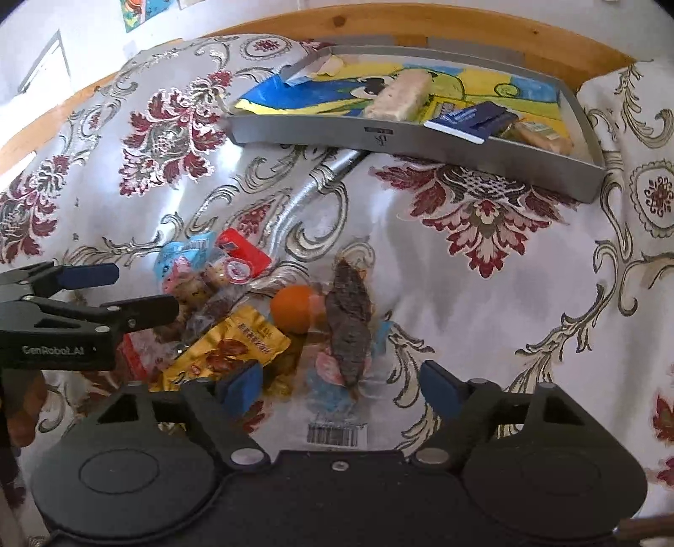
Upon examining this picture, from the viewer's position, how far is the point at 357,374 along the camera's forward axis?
0.170m

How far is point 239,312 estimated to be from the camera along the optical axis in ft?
0.757

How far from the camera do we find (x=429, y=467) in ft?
0.174

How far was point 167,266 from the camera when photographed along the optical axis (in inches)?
10.00

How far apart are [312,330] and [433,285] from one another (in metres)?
0.085

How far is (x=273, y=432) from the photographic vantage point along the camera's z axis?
6.62 inches

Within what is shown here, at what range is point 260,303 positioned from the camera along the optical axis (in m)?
0.232

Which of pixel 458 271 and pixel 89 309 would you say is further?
pixel 458 271

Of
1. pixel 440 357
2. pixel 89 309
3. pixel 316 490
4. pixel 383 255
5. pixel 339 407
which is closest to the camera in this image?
pixel 316 490

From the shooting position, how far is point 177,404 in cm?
7.6

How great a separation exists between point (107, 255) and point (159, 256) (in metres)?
0.062

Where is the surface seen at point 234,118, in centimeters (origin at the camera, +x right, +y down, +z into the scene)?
(-10.9, -17.6, 27.6)

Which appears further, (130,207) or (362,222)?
(130,207)

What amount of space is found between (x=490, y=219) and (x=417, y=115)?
130 mm

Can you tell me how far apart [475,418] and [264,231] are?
0.207 m

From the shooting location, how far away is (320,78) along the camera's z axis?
0.373 metres

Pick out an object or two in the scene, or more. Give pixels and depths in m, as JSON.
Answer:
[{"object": "orange", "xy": [295, 308], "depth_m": 0.208}, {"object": "grey tray", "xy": [421, 145], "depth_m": 0.224}, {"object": "gold packet", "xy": [230, 349], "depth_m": 0.210}, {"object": "pale bar", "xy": [398, 99], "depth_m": 0.248}, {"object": "dark brown strip snack", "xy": [349, 322], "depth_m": 0.185}, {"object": "barcode", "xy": [335, 434], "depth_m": 0.158}]

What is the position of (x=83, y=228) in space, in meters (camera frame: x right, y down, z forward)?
(-0.267, -0.064, 0.241)
